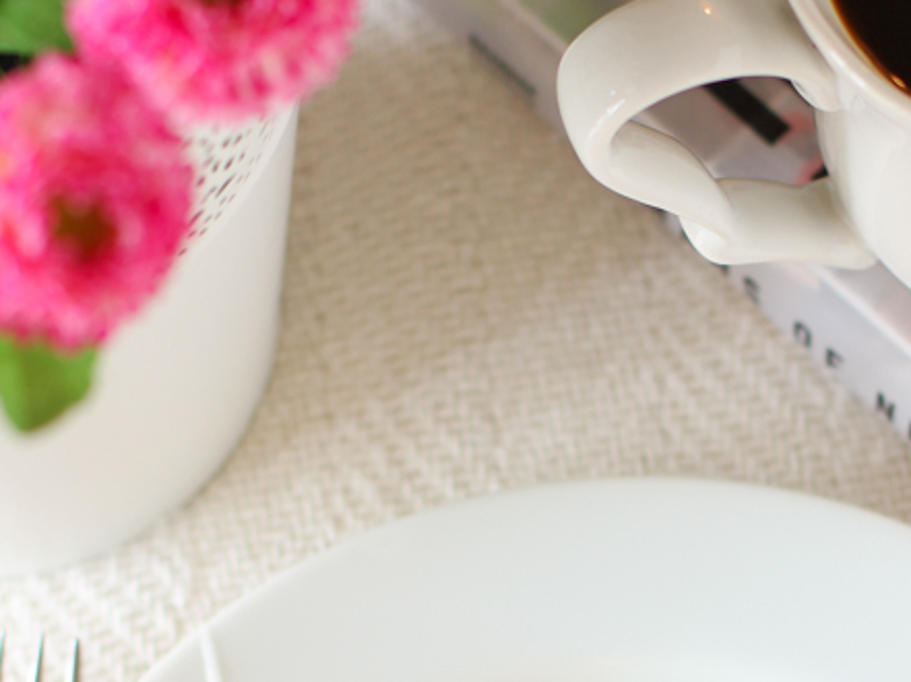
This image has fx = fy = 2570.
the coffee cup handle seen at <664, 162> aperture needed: 0.04m.
